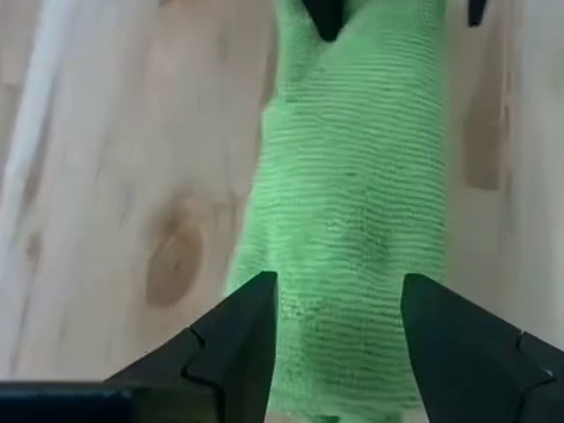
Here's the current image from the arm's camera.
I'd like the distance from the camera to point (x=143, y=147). 16.4 centimeters
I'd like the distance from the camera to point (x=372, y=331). 9.9 centimeters
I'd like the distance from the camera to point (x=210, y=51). 16.8 centimeters
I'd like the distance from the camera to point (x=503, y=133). 15.7 centimeters
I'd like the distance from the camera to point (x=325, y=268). 10.1 centimeters
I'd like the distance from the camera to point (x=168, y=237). 15.8 centimeters
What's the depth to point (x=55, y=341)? 15.4 centimeters
